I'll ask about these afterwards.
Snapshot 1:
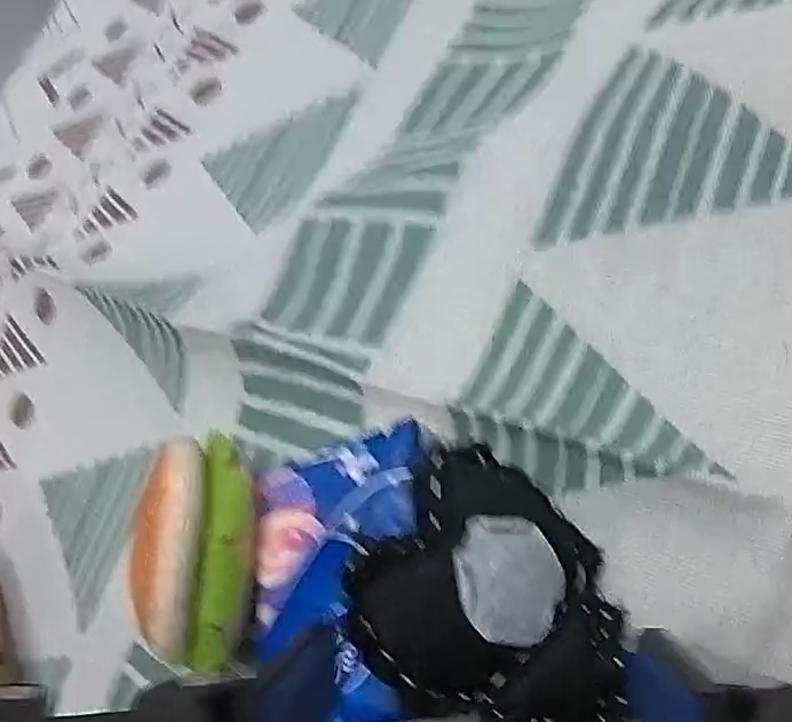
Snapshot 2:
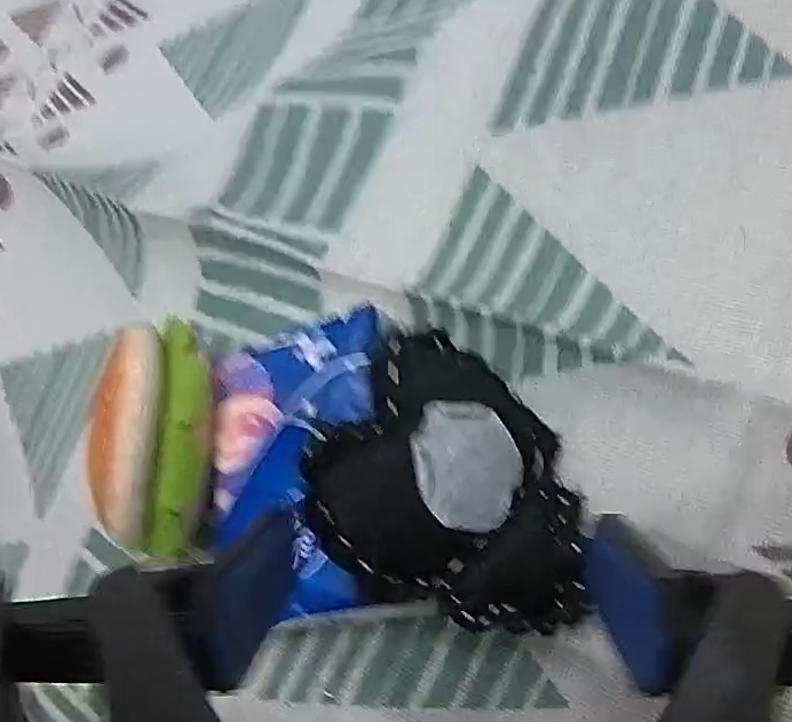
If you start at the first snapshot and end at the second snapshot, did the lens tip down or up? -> down
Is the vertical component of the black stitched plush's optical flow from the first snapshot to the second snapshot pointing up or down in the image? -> up
